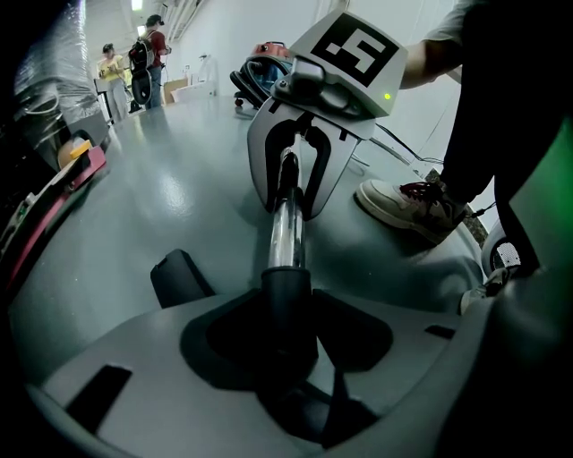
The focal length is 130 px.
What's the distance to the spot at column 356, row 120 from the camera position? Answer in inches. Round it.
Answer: 4in
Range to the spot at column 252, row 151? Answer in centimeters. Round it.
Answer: 12cm
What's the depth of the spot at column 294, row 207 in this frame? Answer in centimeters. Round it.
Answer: 12cm
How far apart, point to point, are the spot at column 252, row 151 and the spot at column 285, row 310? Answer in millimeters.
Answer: 139mm
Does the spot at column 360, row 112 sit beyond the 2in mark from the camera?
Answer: Yes
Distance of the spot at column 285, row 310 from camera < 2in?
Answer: No
